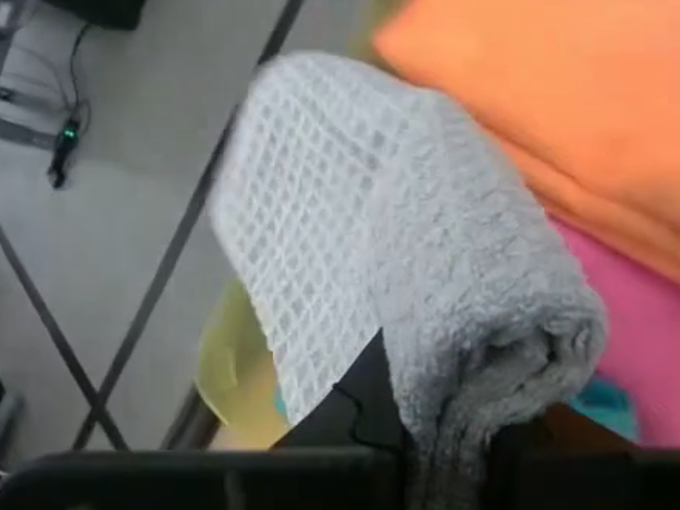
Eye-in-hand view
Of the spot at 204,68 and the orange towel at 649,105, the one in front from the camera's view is the orange towel at 649,105.
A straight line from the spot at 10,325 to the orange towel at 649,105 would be 10.0 ft long.
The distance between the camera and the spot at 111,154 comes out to 7.2 ft.
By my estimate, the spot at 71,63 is 7.9 ft from the camera.
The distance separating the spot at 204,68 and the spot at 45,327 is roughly 4.7 ft.
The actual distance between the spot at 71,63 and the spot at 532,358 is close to 9.2 ft.
